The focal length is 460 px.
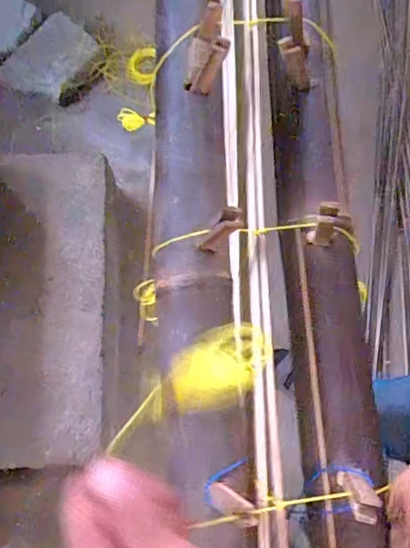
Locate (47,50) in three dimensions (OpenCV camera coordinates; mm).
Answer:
(-459, -649, 1350)

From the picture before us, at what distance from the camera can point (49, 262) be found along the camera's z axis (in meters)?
1.03

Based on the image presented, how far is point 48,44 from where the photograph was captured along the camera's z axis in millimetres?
1343

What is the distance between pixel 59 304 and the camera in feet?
3.34

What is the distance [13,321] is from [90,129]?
719mm

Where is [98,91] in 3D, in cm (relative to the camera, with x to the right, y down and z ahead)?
(-33.2, -56.6, 144.6)

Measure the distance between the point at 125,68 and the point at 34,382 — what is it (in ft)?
3.16

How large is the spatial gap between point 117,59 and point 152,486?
4.630 ft

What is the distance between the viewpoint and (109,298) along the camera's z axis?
1055mm

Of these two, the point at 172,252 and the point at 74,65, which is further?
the point at 74,65

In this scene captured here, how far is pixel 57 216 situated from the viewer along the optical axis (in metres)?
1.05

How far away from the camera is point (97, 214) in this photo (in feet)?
3.56

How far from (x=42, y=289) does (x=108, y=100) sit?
27.46 inches

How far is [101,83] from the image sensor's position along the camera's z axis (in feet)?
4.70

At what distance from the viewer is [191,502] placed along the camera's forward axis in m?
0.30

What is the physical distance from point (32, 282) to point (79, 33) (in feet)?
2.53

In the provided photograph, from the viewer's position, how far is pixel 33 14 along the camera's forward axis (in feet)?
4.34

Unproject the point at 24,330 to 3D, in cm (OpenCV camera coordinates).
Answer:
(-38.3, 12.0, 97.8)

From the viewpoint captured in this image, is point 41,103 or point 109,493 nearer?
point 109,493

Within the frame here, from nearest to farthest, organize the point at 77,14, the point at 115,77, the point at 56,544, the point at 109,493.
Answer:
the point at 109,493, the point at 56,544, the point at 77,14, the point at 115,77

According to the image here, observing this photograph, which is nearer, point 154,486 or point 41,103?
point 154,486

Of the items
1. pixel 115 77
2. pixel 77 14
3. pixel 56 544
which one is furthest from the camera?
pixel 115 77

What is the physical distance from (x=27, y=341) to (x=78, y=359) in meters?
0.11
